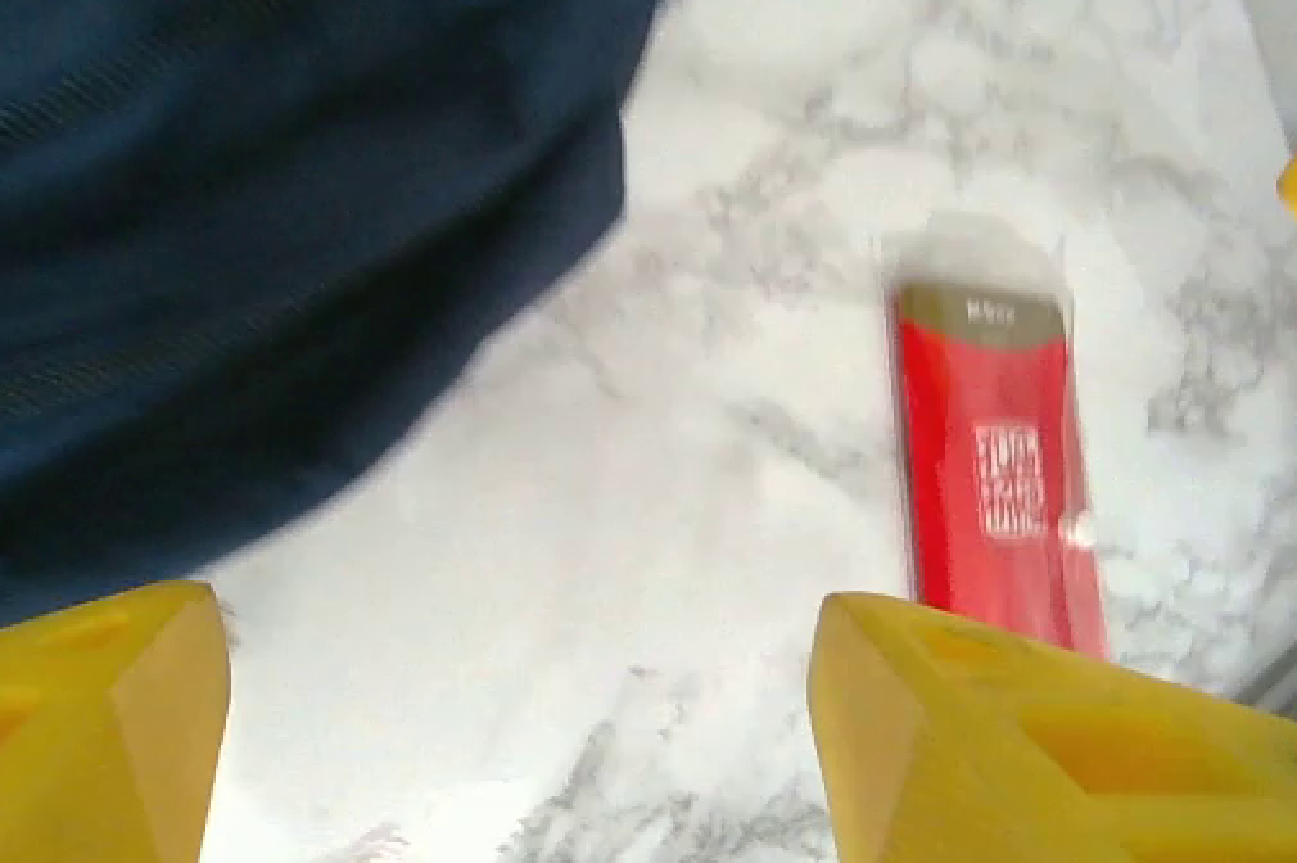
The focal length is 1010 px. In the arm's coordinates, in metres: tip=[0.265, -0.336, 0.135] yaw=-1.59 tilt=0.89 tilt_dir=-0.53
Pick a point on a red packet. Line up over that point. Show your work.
Red packet: at (997, 476)
Spot straight below the gripper: (205, 598)
Offset right in the picture ≈ 0.233 m
Offset up in the picture ≈ 0.035 m
Picture right, in the arm's axes = (cos(yaw), sin(yaw)) = (cos(-1.59), sin(-1.59)) = (-0.019, -1.000)
Picture up, in the arm's axes = (-sin(yaw), cos(yaw)) = (1.000, -0.019)
Move = offset right × picture right + offset up × picture up = 0.233 × (-0.019, -1.000) + 0.035 × (1.000, -0.019) = (0.031, -0.234) m
Target = tip + move = (0.265, -0.336) + (0.031, -0.234) = (0.296, -0.570) m
Length of the move = √(0.031² + (-0.234)²) = 0.236 m
Lined up to begin with (within 0.02 m)? 0.236 ≥ 0.02, so no
